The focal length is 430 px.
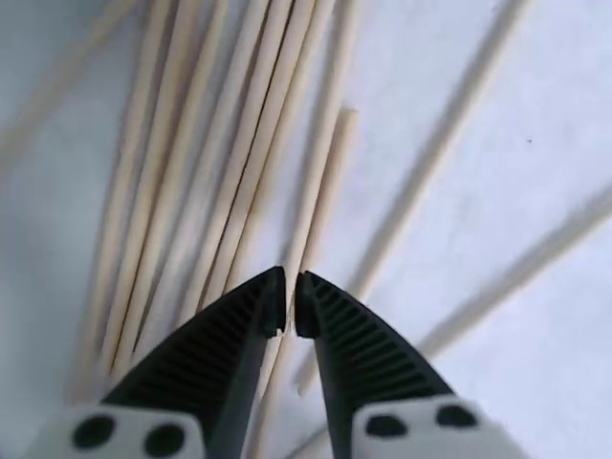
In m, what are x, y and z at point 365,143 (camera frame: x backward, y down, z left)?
(-0.143, -0.028, -0.017)

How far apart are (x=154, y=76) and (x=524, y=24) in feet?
0.377

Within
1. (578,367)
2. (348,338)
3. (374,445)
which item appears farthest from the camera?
(578,367)

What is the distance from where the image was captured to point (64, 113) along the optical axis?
0.141 metres

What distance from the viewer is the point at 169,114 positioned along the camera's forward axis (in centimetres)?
13.9

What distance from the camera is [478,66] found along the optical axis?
0.440 ft

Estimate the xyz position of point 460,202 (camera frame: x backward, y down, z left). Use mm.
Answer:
(-148, -10, -50)

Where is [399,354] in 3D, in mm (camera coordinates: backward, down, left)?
(-98, 28, -19)

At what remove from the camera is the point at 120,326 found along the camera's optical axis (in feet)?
0.545

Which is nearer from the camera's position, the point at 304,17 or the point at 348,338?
the point at 348,338

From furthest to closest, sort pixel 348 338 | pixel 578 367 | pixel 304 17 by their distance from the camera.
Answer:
pixel 578 367 > pixel 304 17 > pixel 348 338

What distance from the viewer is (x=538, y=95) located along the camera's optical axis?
0.448 ft

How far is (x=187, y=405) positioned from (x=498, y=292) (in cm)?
12.0

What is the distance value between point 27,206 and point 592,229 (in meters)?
0.197

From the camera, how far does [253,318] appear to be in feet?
0.364

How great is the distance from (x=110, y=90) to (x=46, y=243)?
6.1 centimetres

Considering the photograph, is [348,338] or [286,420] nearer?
[348,338]

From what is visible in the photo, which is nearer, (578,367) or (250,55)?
(250,55)

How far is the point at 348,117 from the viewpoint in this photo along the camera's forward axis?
0.140m

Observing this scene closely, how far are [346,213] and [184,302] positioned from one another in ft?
0.229

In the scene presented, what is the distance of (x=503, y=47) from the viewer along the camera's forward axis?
132mm

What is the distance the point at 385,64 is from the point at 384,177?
3.6 cm

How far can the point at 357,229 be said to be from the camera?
0.152 meters
